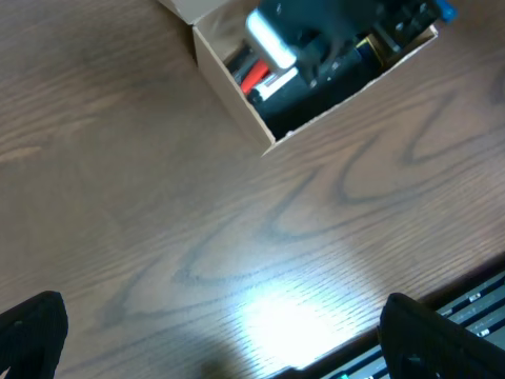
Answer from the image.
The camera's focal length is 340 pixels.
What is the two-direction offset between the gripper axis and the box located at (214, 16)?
Left by 0.6 cm / up by 7.8 cm

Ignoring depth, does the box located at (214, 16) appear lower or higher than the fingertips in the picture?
Higher

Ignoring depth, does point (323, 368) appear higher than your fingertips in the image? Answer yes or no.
No

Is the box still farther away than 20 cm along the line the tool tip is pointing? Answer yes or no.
Yes

